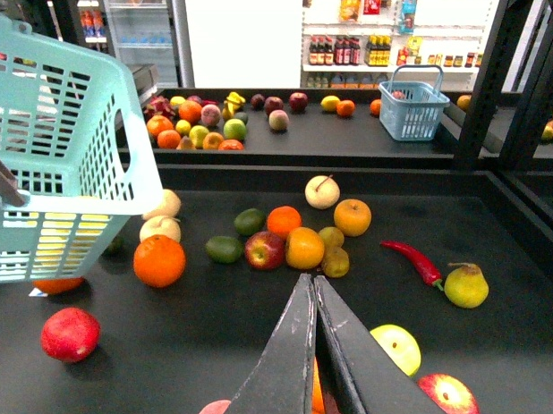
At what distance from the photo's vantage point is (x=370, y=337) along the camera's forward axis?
0.242 ft

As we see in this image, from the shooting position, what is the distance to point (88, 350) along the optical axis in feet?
1.77

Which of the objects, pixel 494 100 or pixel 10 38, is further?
pixel 494 100

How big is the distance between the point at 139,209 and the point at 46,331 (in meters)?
0.32

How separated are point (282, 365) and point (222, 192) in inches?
36.89

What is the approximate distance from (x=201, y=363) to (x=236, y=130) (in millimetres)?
926

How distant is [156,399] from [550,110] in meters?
1.10

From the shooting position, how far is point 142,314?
63.2cm

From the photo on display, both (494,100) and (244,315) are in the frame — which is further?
(494,100)

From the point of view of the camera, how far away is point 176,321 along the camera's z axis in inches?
24.36

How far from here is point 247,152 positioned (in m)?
1.08

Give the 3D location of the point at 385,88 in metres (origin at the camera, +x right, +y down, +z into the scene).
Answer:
(0.444, -0.486, 1.447)

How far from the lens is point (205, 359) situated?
1.834 feet

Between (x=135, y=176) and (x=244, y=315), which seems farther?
(x=244, y=315)

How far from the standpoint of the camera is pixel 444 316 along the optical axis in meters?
0.62

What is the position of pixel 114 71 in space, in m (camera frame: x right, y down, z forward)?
(-0.218, -0.184, 0.480)

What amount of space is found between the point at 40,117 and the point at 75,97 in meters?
0.06

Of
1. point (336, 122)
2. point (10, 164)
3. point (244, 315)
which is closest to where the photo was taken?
point (10, 164)

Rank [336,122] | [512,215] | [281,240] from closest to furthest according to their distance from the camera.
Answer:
[281,240]
[512,215]
[336,122]

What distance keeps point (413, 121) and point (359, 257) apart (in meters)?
0.79

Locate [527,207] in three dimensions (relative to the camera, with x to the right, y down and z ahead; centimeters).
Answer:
(61.1, 0.0, 85.4)

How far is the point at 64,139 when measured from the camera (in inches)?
21.32

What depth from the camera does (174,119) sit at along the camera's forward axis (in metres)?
1.53
